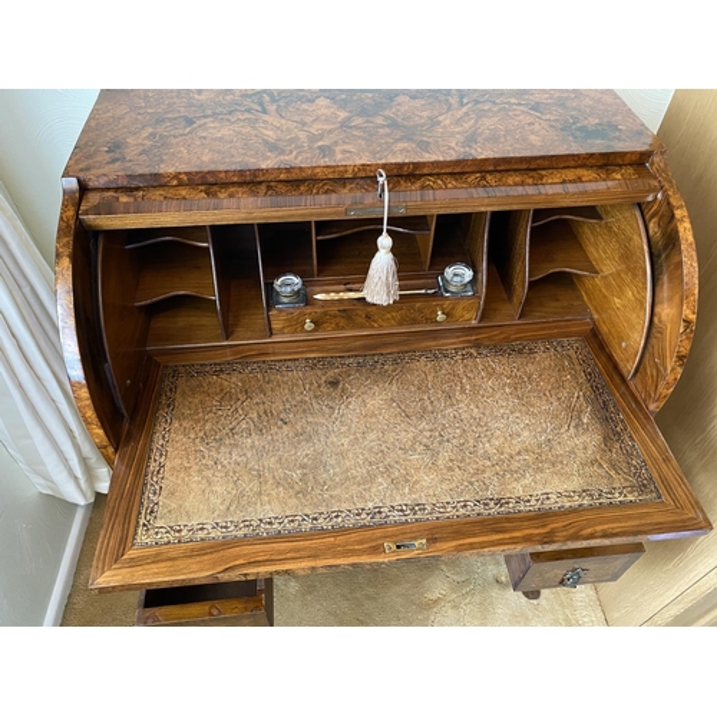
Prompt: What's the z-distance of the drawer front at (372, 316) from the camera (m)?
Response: 1.345m

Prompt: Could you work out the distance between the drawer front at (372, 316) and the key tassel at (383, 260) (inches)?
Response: 6.0in

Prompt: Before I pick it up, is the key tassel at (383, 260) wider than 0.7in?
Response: yes

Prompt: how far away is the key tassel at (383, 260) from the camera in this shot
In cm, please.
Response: 121.2cm

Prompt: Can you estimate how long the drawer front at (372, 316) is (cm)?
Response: 32.2cm

